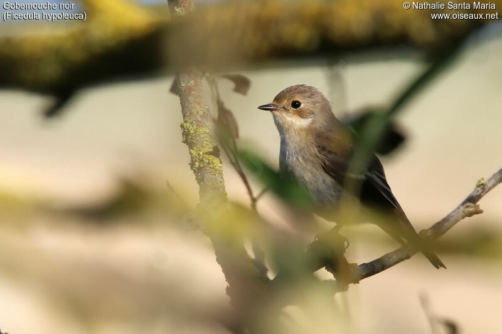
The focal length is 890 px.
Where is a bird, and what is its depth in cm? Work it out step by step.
Position in the image: (331, 161)
Edges: (275, 98), (437, 267)
Size in the image = sqrt((437 - 275)^2 + (267 - 98)^2) = 234 px
True size: about 11.8 cm
Distance = focal length * true size / size in the image = 890 * 11.8 / 234 = 44.9 cm
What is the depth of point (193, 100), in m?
0.245
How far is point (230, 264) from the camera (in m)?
0.233
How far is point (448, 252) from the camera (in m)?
0.238
